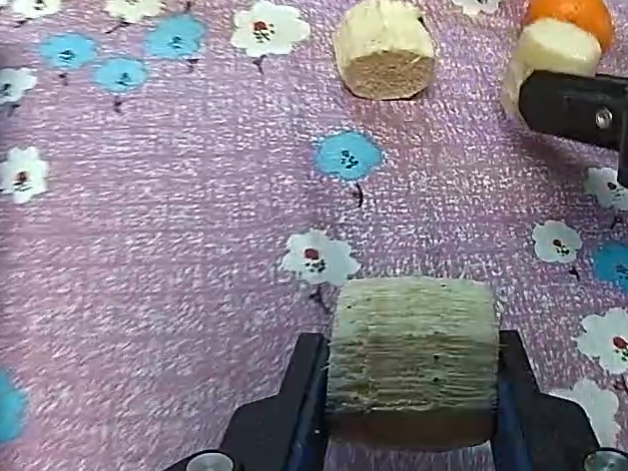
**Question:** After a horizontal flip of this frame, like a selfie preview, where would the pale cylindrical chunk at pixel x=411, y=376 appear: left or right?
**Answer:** left

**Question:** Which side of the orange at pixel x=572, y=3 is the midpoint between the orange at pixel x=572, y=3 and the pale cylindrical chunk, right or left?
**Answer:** left

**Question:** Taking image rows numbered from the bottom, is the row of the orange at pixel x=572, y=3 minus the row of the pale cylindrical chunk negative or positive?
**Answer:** positive

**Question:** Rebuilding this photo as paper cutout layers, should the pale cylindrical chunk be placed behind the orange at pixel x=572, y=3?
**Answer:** no

